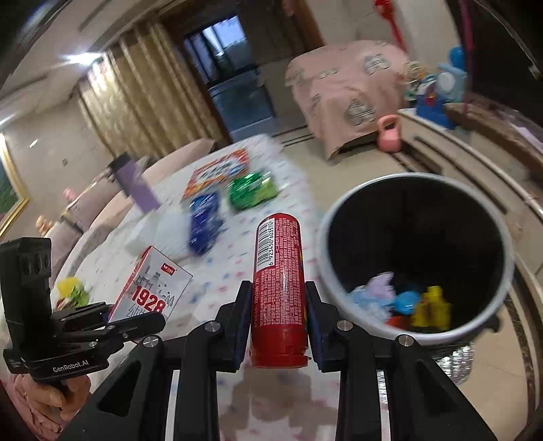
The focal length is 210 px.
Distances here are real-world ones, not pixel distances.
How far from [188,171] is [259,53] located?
10.558 feet

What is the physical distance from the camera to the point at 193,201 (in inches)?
13.29

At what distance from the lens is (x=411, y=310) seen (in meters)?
0.220

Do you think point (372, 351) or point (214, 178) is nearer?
point (372, 351)

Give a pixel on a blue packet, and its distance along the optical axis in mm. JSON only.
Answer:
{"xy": [204, 221], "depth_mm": 294}

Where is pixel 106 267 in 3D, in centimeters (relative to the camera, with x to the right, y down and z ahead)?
(-44.8, 9.2, 41.2)

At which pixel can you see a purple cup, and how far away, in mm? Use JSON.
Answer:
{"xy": [136, 183], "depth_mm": 459}

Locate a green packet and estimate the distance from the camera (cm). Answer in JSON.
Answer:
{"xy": [253, 192], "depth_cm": 33.2}

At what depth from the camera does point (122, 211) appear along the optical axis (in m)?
1.415

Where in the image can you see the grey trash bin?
(451, 334)

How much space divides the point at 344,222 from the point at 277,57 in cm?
361.7

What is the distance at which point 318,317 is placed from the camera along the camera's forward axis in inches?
3.30

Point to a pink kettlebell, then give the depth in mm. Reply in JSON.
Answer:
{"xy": [390, 134], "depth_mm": 1143}

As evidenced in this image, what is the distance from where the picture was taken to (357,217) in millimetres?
244

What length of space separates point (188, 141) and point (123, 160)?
1.983 metres

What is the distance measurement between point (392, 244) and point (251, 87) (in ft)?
12.164

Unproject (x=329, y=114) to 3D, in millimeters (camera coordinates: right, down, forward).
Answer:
(343, -763, 1164)

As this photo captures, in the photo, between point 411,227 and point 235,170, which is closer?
point 411,227

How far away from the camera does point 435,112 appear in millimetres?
672

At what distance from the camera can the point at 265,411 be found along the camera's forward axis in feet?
0.406

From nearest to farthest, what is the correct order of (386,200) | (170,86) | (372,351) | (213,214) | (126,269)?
1. (372,351)
2. (386,200)
3. (213,214)
4. (126,269)
5. (170,86)

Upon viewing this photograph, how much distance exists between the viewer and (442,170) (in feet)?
2.516

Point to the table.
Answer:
(238, 278)
